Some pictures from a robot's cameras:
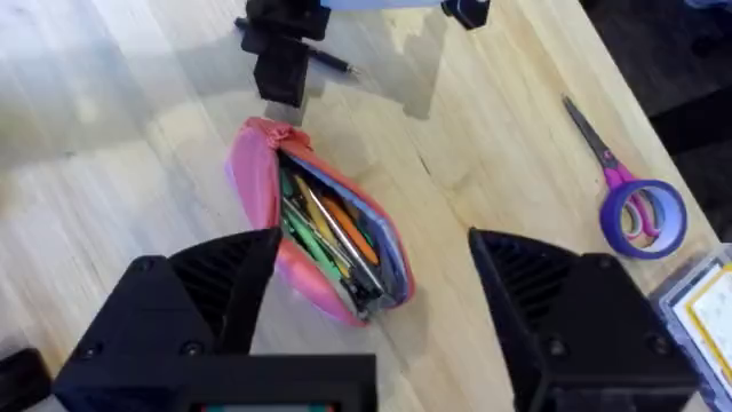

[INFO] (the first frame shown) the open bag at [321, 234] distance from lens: 15.9 inches.
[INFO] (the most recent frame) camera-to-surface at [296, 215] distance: 15.6 inches.
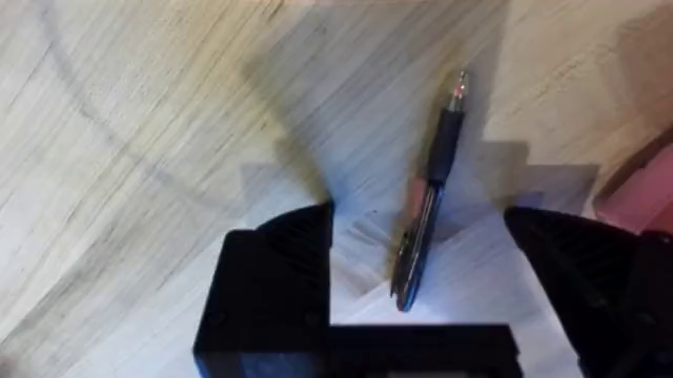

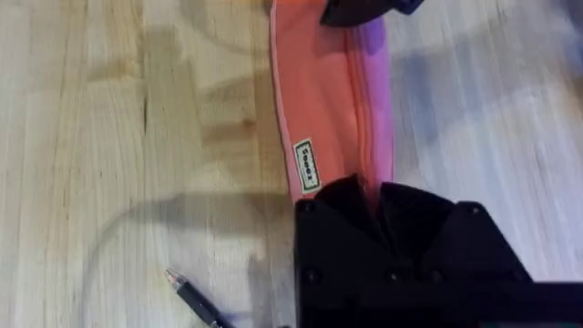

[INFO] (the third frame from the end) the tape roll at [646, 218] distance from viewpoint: 20.7 inches.
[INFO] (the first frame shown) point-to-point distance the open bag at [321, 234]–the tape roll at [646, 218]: 16.2 inches.
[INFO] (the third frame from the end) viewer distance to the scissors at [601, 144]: 20.8 inches.
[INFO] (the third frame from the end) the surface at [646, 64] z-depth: 68.1 inches.
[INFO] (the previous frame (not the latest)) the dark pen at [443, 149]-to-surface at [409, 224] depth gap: 1.3 inches.
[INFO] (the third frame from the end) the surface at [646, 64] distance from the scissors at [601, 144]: 61.2 inches.
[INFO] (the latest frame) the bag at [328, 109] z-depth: 8.5 inches.
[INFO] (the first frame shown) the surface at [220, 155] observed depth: 16.9 inches.
